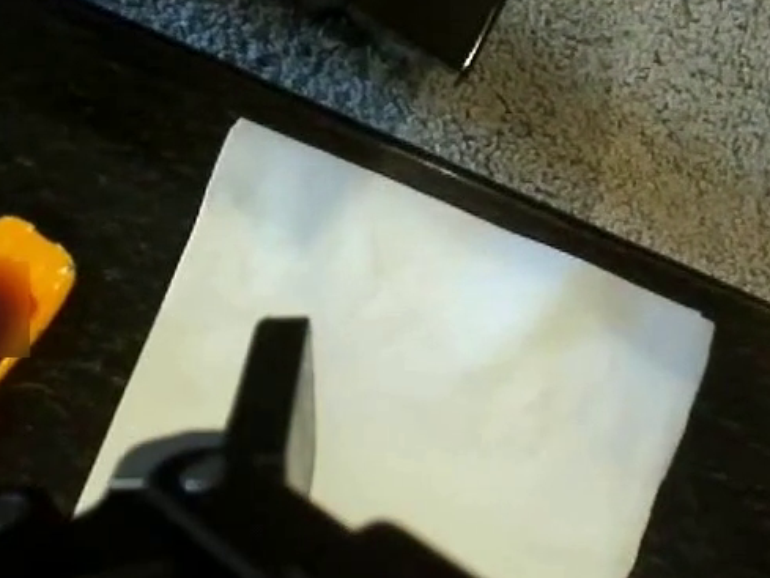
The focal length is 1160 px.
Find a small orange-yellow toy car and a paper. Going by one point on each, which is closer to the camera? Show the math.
Small orange-yellow toy car: at (5, 277), depth ≈ 31.8 cm
Paper: at (503, 364), depth ≈ 35.6 cm
Comparison: 31.8 < 35.6
Closer: small orange-yellow toy car
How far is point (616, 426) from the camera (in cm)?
36.2
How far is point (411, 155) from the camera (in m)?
0.355
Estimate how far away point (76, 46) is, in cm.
33.6
